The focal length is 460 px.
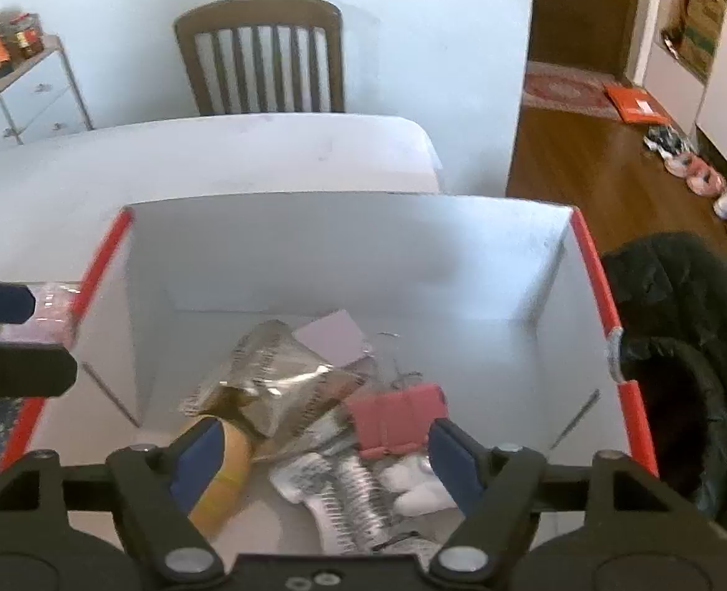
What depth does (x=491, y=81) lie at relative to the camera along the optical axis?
110.5 cm

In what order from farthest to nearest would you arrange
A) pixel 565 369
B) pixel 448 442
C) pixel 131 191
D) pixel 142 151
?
pixel 142 151 > pixel 131 191 > pixel 565 369 > pixel 448 442

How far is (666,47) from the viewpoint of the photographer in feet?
6.254

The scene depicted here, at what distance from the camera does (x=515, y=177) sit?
1.722 m

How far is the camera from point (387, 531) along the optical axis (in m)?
0.219

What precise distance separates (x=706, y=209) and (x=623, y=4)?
1388 millimetres

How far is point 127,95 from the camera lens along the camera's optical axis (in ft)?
3.827

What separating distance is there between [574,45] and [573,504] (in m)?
2.972

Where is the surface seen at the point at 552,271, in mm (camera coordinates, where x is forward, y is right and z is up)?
(282, 122, 16)

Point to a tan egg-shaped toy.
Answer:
[225, 478]

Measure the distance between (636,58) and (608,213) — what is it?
146.0 centimetres

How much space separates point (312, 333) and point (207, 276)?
83 millimetres

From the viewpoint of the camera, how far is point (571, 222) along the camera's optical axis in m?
0.248

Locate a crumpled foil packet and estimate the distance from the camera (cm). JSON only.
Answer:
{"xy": [276, 378], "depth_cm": 25.2}

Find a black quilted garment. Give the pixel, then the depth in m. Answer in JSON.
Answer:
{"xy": [712, 391], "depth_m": 0.286}

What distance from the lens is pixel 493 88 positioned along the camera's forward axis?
112.1 cm

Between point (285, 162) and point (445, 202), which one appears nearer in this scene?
point (445, 202)

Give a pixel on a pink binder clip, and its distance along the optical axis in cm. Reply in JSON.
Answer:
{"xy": [394, 418], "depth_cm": 24.5}

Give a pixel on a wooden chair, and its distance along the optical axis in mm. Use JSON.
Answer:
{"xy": [261, 54], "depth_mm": 1069}

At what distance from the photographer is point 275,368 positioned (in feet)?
0.840

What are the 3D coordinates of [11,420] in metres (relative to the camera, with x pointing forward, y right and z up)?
(0.279, -0.276, -0.096)

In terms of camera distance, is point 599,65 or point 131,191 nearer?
point 131,191
